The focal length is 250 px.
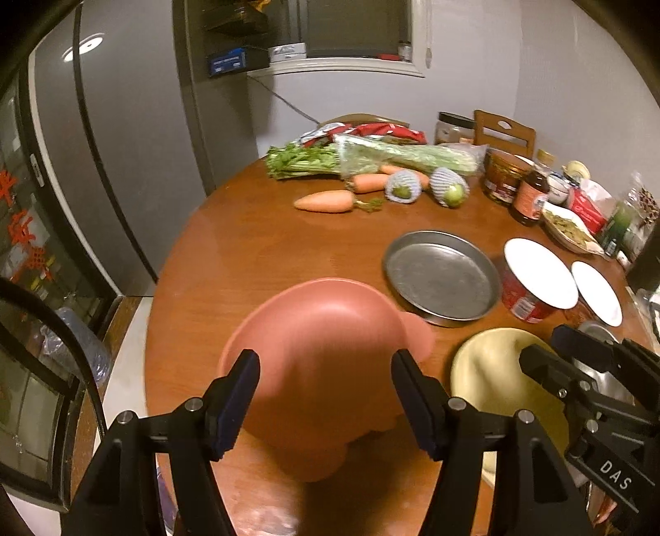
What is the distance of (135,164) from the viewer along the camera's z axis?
0.641m

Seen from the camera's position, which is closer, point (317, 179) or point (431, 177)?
point (431, 177)

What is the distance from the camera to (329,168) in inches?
16.41

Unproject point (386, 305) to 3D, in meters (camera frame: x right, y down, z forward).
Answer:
(0.051, 0.015, 0.215)

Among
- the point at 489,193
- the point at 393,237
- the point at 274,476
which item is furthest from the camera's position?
the point at 489,193

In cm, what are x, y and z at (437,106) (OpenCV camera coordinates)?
(60.2, -100.0, 103.1)

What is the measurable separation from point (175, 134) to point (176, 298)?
0.668 meters

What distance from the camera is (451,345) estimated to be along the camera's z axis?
8.49 inches

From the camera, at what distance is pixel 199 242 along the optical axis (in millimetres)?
331

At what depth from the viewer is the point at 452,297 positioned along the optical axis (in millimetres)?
252

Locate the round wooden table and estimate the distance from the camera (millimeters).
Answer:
(248, 256), 306 millimeters

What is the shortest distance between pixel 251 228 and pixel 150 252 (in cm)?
96.0

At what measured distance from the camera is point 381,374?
189 millimetres

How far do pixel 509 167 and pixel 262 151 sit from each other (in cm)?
129.6

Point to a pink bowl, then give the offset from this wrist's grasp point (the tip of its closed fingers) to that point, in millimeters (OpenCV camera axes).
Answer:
(322,330), offset (-4, 2, 89)

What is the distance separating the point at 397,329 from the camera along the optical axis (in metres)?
0.203

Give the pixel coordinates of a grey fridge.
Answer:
(124, 144)

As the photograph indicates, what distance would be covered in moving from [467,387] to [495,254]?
0.222m

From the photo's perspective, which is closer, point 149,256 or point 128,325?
point 149,256

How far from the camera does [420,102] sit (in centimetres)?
103.1
